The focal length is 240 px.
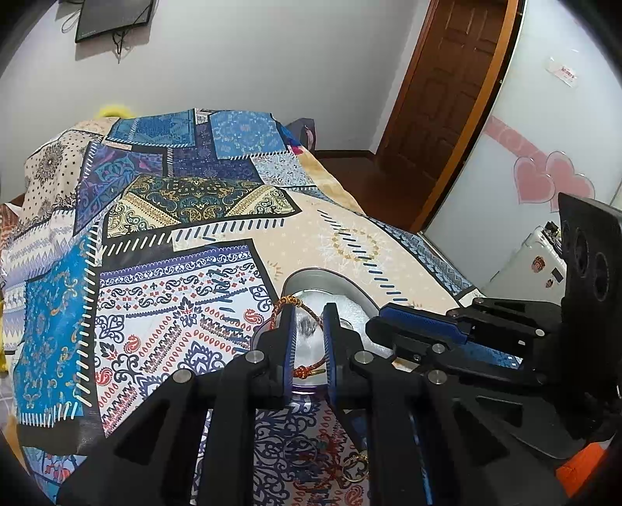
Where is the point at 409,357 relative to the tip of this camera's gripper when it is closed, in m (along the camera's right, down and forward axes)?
(0.051, 0.021, -0.021)

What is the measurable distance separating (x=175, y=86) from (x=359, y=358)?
4.606 feet

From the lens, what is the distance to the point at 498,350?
106mm

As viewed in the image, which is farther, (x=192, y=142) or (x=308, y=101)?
(x=308, y=101)

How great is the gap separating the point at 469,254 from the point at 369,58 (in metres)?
1.535

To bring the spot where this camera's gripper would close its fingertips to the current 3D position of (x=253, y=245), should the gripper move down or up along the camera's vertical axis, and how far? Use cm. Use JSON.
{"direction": "up", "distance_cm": 4.1}

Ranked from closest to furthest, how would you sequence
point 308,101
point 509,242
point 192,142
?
point 192,142 → point 509,242 → point 308,101

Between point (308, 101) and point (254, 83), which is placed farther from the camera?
point (308, 101)

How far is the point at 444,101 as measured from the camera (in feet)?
4.324

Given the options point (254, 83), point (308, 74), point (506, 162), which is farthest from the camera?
point (308, 74)

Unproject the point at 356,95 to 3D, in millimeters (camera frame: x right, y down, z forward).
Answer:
(352, -1210, 1561)

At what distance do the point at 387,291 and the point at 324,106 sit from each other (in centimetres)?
168.0

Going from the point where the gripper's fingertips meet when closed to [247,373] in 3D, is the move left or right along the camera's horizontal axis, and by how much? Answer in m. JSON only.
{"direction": "left", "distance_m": 0.021}

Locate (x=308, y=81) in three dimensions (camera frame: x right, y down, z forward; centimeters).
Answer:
(-1.8, -111.5, 128.5)

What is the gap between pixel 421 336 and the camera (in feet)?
0.373

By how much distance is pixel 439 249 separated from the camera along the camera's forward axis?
118.8cm

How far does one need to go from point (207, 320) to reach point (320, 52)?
1648 millimetres

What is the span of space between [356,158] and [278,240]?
6.767 feet

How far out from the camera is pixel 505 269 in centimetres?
65.0

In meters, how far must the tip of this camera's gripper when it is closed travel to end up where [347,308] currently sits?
0.062

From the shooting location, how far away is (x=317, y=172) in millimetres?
599

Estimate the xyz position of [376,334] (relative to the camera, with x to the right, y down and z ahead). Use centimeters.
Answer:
(3.9, 5.0, 13.4)

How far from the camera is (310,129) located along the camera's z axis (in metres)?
1.312

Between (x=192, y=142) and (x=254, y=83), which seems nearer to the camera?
(x=192, y=142)

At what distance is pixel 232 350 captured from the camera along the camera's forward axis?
0.166 metres

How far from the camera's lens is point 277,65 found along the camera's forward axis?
1098mm

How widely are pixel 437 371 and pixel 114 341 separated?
0.212 m
